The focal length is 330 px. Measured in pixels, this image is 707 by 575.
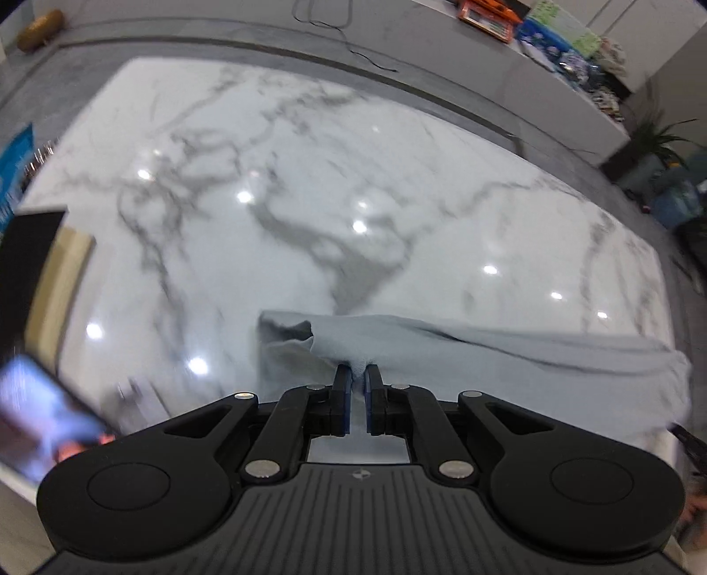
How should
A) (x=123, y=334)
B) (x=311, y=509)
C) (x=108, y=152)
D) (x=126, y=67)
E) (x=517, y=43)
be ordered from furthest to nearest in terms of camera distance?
(x=517, y=43) → (x=126, y=67) → (x=108, y=152) → (x=123, y=334) → (x=311, y=509)

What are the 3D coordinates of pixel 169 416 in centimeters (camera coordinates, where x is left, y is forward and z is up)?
(14.6, 21.1, -9.4)

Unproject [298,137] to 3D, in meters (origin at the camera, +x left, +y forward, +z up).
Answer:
(0.070, 0.339, 0.177)

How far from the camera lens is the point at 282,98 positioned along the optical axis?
355mm

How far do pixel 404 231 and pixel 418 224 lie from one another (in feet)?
0.069

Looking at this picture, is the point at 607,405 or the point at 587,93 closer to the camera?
the point at 607,405

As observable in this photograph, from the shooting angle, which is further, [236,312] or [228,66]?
[228,66]

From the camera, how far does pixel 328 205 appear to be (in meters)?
0.320

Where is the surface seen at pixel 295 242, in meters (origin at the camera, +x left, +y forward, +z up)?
(0.059, 0.297, 0.048)

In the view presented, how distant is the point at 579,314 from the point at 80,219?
0.611 meters

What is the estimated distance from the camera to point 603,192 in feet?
4.384

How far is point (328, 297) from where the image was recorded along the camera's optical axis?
29.0 centimetres

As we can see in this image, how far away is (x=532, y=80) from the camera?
3.461 feet

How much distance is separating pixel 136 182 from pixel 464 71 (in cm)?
136.2

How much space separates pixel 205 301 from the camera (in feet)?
0.839

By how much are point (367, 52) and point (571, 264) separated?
1213 mm

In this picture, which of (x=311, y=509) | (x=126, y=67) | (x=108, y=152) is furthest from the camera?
(x=126, y=67)

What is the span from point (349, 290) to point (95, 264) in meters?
0.244

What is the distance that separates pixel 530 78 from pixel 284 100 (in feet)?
4.183

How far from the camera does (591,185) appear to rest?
1302 mm

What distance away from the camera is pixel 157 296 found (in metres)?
0.243

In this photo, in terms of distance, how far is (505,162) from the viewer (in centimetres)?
43.9

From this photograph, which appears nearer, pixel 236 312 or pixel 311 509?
pixel 311 509
